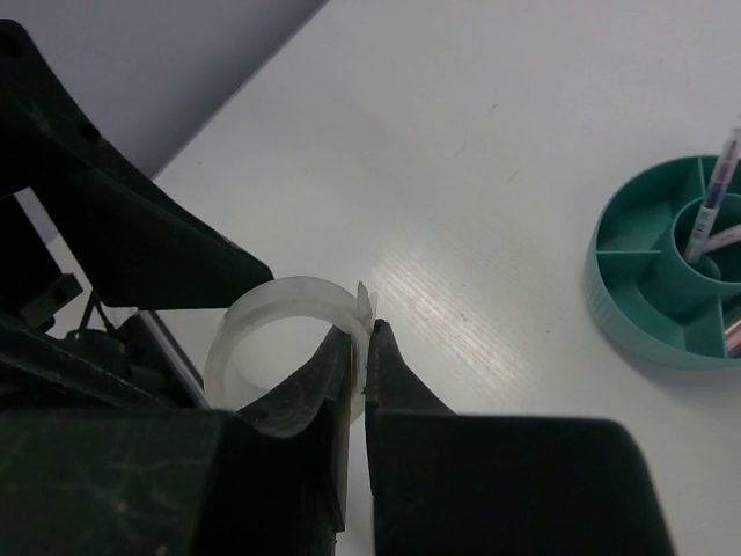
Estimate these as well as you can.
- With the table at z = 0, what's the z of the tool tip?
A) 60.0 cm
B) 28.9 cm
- B
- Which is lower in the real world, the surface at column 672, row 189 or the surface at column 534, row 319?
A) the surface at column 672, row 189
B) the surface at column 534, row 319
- B
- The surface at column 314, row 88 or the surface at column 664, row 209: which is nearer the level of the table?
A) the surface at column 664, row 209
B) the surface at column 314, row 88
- B
